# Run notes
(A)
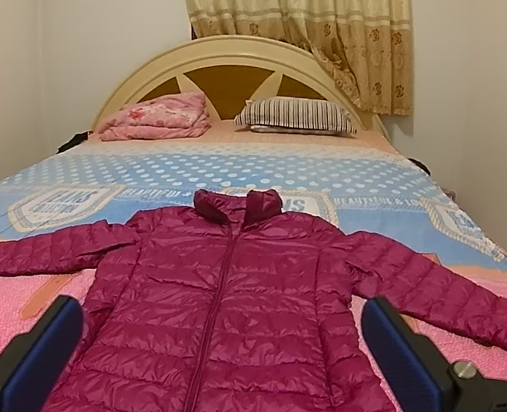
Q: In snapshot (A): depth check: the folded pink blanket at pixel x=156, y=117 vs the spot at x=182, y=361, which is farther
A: the folded pink blanket at pixel x=156, y=117
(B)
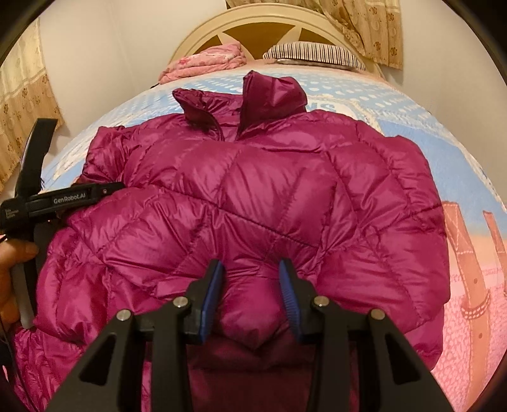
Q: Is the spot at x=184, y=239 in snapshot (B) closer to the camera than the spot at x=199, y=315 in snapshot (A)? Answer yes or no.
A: yes
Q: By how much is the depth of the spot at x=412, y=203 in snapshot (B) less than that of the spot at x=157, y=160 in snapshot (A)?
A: 42.8 inches
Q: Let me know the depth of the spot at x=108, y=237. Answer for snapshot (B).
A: 4.7 inches
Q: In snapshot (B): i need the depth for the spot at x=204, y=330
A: 2.6 inches
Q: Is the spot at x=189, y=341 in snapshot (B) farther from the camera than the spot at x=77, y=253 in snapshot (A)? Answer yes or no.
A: no
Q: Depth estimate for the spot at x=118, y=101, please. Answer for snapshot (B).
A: 55.9 inches
